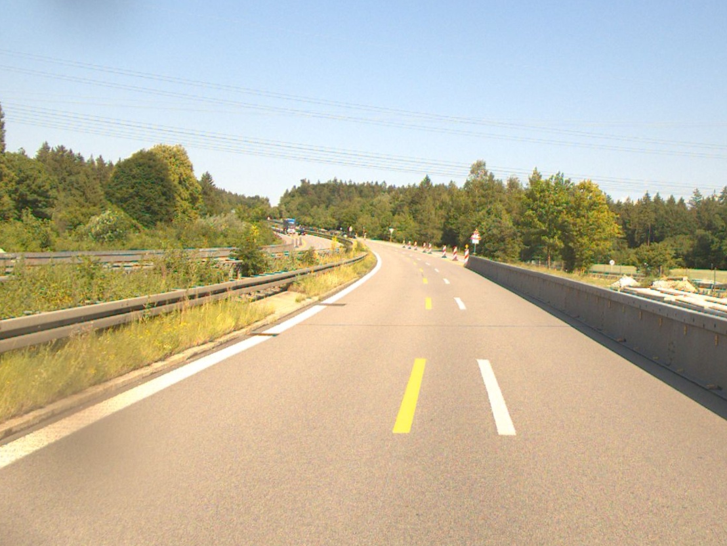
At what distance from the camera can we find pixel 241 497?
6.68m

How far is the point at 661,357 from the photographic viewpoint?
1448 centimetres

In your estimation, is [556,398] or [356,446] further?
[556,398]

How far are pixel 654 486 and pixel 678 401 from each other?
12.7 ft

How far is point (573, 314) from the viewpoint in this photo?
23.8 metres

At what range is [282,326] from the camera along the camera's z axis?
20594mm

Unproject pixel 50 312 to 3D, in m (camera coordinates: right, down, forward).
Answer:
(-3.33, 0.40, 11.74)

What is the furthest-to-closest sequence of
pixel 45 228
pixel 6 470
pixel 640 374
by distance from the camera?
1. pixel 45 228
2. pixel 640 374
3. pixel 6 470

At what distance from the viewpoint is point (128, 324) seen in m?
14.7

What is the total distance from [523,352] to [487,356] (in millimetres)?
825

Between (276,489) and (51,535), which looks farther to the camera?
(276,489)

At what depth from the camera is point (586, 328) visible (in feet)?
65.2

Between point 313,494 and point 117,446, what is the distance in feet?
7.20

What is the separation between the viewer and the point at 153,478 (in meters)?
7.22

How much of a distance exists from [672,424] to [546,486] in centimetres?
286

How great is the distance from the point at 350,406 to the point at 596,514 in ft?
14.9

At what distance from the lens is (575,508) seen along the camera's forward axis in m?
6.17

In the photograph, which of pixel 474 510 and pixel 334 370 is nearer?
pixel 474 510

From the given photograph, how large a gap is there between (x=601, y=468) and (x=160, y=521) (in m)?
3.05

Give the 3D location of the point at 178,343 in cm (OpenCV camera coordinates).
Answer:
(-244, 90, 1444)

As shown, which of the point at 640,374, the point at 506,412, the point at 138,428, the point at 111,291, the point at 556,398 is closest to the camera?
the point at 138,428

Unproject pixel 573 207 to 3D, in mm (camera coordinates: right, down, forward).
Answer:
(15161, -4497, 75413)

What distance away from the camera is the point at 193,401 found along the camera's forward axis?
10.8 m
